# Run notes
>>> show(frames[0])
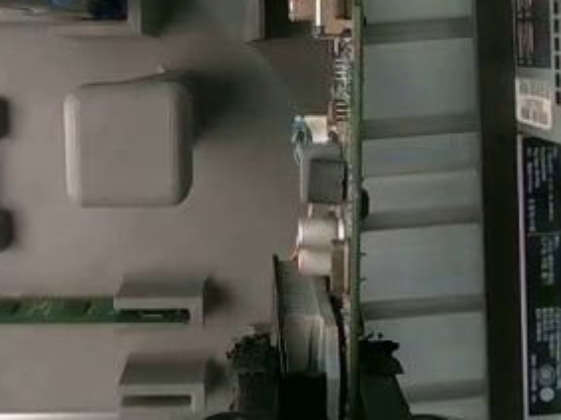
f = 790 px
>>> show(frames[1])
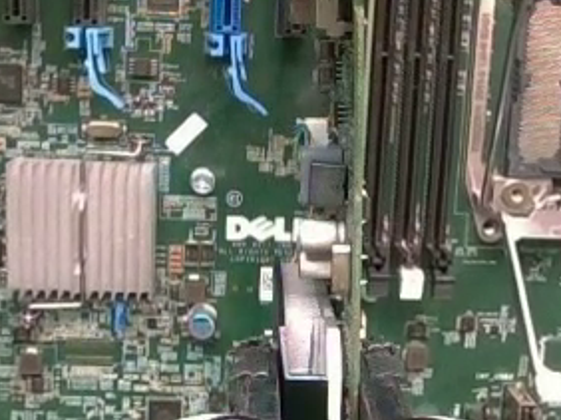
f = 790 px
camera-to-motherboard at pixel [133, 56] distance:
23.5 cm.
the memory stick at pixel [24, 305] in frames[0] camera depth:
33.0 cm.
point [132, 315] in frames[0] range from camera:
31.8 cm.
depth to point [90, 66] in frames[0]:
31.9 cm.
